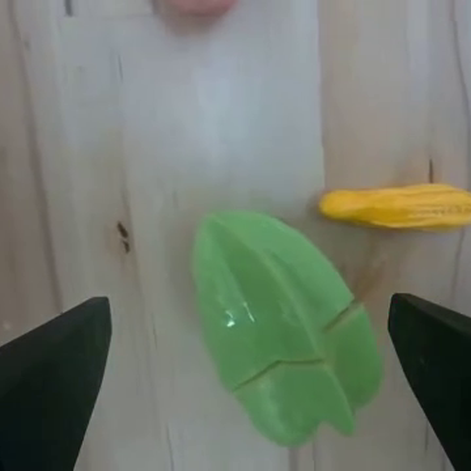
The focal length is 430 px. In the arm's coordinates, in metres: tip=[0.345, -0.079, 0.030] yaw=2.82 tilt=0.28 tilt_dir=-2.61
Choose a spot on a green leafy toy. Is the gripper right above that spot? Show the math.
Green leafy toy: pixel (281, 327)
Going straight down, the gripper lands at: (235, 291)
Gap right in the picture ~ 0.013 m
Gap up in the picture ~ -0.010 m
Picture right, in the arm's axes = (cos(yaw), sin(yaw)) = (cos(2.82), sin(2.82)) = (-0.949, 0.316)
Picture up, in the arm's axes = (-sin(yaw), cos(yaw)) = (-0.316, -0.949)
Move = gap right * picture right + gap up * picture up = 0.013 * (-0.949, 0.316) + (-0.010) * (-0.316, -0.949) = (-0.009, 0.014) m
New position = tip + move = (0.345, -0.079) + (-0.009, 0.014) = (0.336, -0.065) m
Distance to move = sqrt((-0.009)**2 + 0.014**2) = 0.017 m
Lined up (within 0.02 m)? 0.017 < 0.02, so yes
